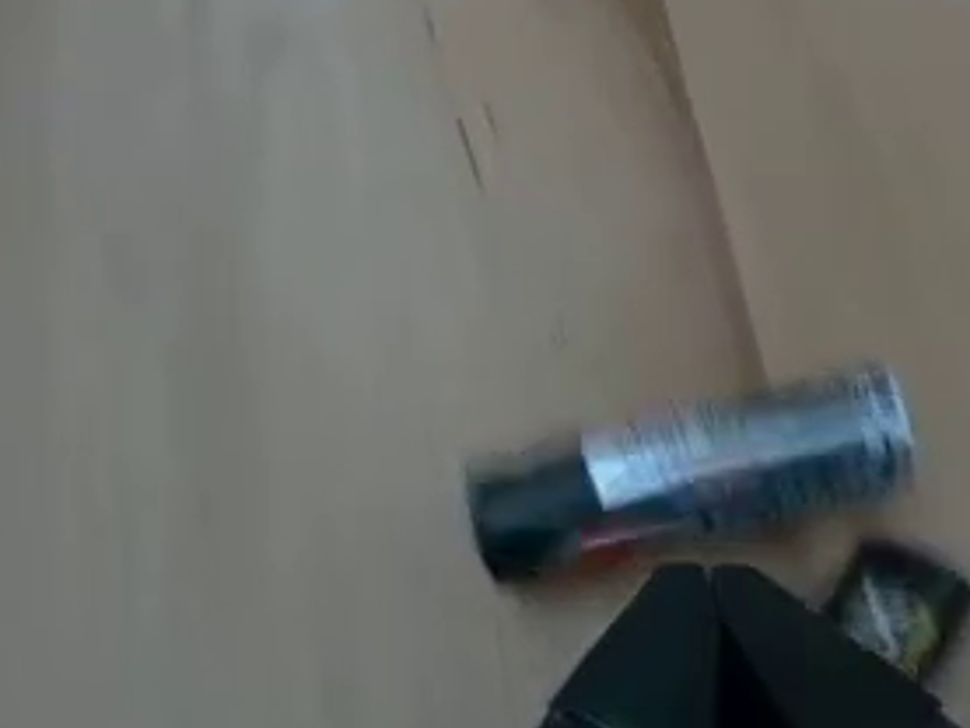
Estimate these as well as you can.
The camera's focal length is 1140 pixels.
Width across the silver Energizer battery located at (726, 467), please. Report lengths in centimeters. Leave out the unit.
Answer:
1.4
